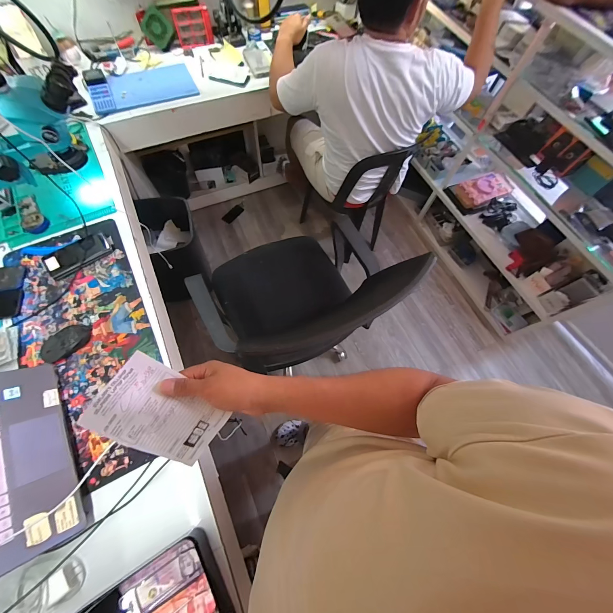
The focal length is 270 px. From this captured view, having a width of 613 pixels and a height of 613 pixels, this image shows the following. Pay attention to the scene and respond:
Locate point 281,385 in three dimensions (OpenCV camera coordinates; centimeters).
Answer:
(-3.4, 10.8, 36.8)

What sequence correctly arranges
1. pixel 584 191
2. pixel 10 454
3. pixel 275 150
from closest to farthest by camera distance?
pixel 10 454
pixel 584 191
pixel 275 150

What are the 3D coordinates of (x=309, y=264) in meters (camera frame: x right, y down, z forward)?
(0.012, -0.166, 1.071)

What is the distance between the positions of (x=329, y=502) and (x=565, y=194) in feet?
6.00

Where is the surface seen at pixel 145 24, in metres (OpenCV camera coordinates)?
(-0.614, -1.079, 1.034)

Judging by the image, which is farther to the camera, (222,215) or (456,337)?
(222,215)

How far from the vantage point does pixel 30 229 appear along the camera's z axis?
0.77m

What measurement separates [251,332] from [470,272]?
141.3 centimetres

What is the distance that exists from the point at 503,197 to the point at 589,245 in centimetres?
51.0

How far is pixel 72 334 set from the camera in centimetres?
64.4

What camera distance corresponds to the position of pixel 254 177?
1724mm

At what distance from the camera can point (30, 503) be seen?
19.24 inches

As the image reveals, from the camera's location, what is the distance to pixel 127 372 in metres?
0.35

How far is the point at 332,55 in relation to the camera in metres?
0.81

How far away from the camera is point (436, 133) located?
1.57m

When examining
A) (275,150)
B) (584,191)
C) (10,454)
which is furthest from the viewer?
(275,150)

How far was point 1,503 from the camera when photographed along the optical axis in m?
0.45

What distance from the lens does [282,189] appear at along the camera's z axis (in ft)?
5.96

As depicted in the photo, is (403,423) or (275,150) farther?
(275,150)

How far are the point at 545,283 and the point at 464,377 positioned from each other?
0.58 metres

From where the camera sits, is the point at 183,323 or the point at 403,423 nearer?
the point at 403,423

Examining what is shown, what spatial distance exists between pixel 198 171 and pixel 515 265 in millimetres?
1832

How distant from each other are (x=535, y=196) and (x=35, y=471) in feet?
6.14
